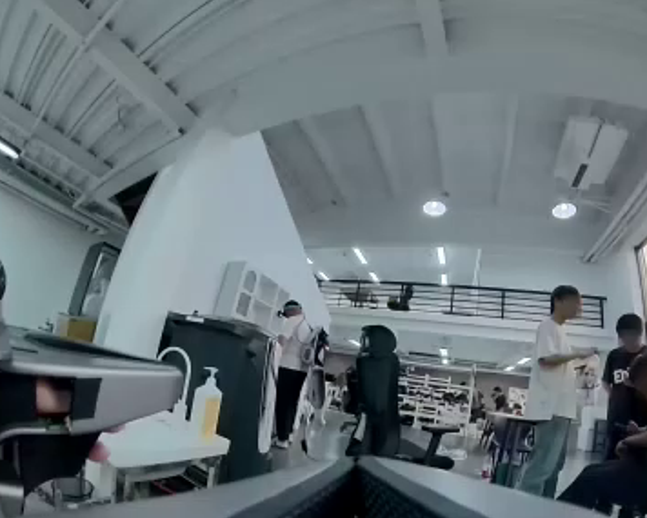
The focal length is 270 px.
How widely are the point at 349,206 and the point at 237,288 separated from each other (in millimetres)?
5772

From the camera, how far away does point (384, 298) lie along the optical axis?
746.7 cm

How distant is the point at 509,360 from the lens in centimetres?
587.1

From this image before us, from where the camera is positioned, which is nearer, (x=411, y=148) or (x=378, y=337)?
(x=378, y=337)

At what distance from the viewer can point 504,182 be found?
5679 millimetres

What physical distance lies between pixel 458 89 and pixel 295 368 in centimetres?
297.8

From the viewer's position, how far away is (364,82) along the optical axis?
149.4cm

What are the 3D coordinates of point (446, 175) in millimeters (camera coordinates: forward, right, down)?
(6287, 2885, -2111)

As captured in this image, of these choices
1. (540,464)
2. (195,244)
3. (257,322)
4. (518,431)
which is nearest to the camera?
(540,464)

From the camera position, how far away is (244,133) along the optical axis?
198.5 centimetres

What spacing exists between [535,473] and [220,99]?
3362mm

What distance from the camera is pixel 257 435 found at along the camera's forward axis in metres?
1.451

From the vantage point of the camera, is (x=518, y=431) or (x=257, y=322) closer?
(x=518, y=431)

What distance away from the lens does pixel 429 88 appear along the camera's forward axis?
4.434 ft

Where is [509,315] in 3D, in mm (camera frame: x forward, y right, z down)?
(5685, 4529, 1216)

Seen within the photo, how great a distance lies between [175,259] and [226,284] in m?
1.432

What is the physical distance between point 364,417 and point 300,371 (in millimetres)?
1733

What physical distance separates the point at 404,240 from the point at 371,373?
6.269 m

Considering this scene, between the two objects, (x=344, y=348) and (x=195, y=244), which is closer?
(x=195, y=244)

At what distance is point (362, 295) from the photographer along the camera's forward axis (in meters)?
7.583

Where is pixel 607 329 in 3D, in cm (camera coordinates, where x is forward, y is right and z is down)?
(429.9, 660.7, 129.2)

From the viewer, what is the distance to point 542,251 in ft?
19.348

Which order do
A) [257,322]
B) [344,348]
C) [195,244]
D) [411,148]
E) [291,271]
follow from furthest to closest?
[344,348] → [411,148] → [291,271] → [257,322] → [195,244]
